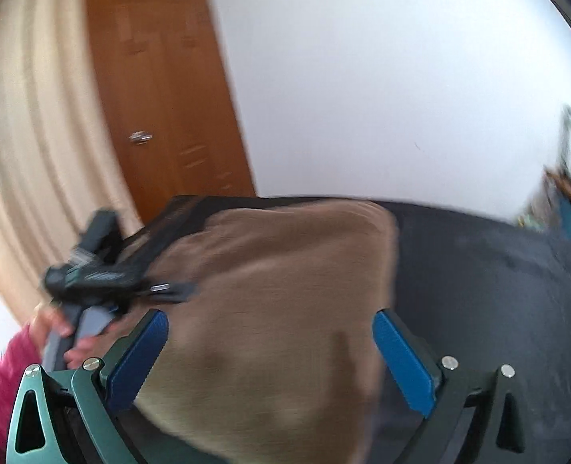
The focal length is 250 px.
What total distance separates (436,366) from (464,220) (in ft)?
1.096

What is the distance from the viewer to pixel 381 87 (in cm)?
121.5

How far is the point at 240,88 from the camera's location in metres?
1.657

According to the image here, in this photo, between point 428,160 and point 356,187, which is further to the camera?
point 356,187

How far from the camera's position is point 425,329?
7.25 inches

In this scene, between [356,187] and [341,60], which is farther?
[356,187]

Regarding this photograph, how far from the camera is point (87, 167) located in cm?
74.5

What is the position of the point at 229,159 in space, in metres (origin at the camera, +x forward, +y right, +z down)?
(1.739, -0.413, -0.544)

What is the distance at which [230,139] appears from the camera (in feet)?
5.683

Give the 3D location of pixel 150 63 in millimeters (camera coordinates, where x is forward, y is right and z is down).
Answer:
(1020, -766, -1004)

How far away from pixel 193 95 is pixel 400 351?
171.7 cm

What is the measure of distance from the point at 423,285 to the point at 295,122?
1.628 meters

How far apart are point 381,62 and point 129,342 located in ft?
5.290

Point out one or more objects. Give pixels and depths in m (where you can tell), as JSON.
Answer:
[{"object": "wooden door", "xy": [163, 87], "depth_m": 1.146}, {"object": "beige curtain", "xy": [27, 127]}]

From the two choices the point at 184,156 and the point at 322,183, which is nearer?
the point at 184,156

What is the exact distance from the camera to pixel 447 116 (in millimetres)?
1091

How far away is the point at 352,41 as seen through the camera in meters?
1.119

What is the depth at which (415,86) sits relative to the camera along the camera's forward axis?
3.604ft
